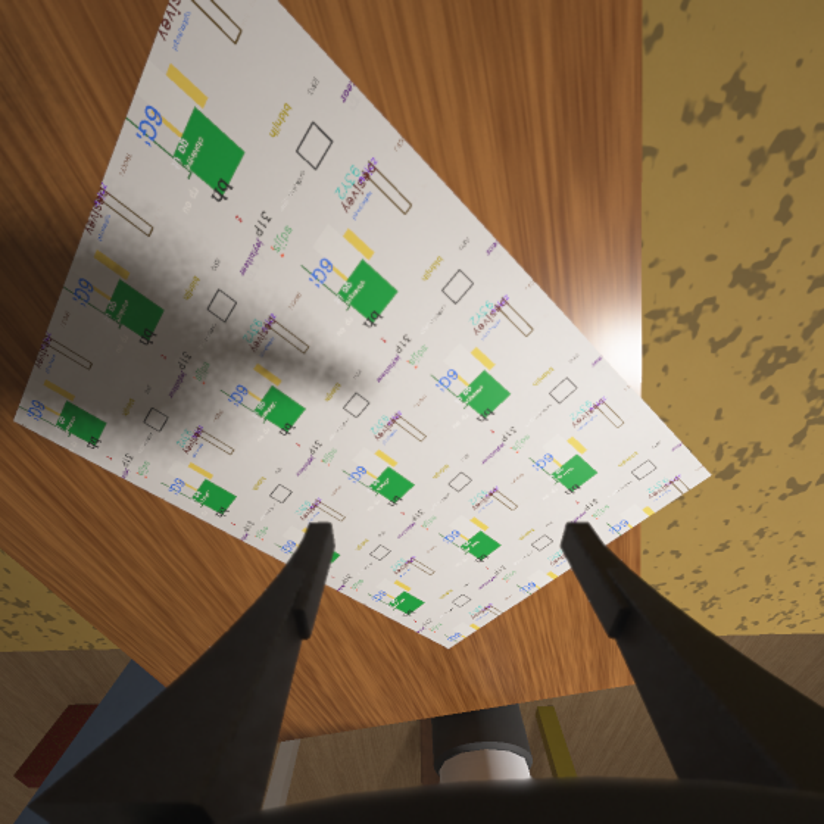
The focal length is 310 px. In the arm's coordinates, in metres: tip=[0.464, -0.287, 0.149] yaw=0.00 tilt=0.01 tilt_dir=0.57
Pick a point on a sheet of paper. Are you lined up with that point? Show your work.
Sheet of paper: at (331, 340)
Where the gripper would land: (430, 417)
Error right in the image ≈ -0.045 m
Error up in the image ≈ 0.038 m
Image right, in the arm's axes = (cos(yaw), sin(yaw)) = (cos(0.00), sin(0.00)) = (1.000, 0.000)
Image up, in the arm's axes = (-sin(yaw), cos(yaw)) = (0.000, 1.000)
Move = error right * image right + error up * image up = -0.045 * (1.000, 0.000) + 0.038 * (0.000, 1.000) = (-0.045, 0.038) m
Goal = tip + move = (0.464, -0.287) + (-0.045, 0.038) = (0.419, -0.249) m
Distance to move = sqrt((-0.045)^2 + 0.038^2) = 0.059 m
Lined up (within 0.02 m)? 0.059 >= 0.02, so no
